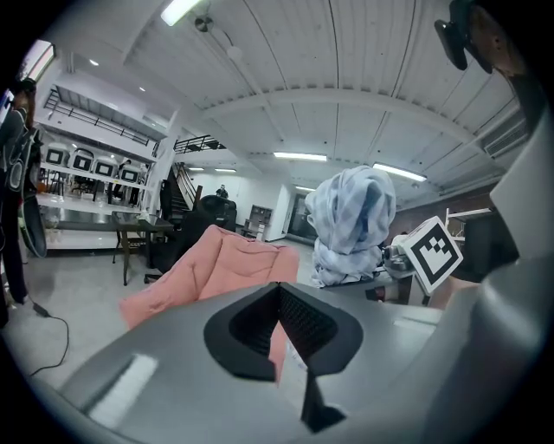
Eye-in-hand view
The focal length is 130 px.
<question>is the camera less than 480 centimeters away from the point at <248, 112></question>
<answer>Yes.</answer>
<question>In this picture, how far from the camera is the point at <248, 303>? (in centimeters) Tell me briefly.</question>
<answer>The z-distance from the camera to the point at <248, 303> is 7.1 centimeters.</answer>
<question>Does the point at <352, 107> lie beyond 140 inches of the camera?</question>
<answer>No.</answer>
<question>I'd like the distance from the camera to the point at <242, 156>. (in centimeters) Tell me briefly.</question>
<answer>Seen from the camera, the point at <242, 156> lies at a depth of 397.0 centimeters.</answer>
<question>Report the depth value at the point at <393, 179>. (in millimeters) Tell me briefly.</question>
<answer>The point at <393, 179> is at a depth of 2839 millimeters.</answer>
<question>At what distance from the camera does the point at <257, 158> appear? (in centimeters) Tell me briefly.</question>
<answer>Relative to the camera, the point at <257, 158> sits at a depth of 399.7 centimeters.</answer>
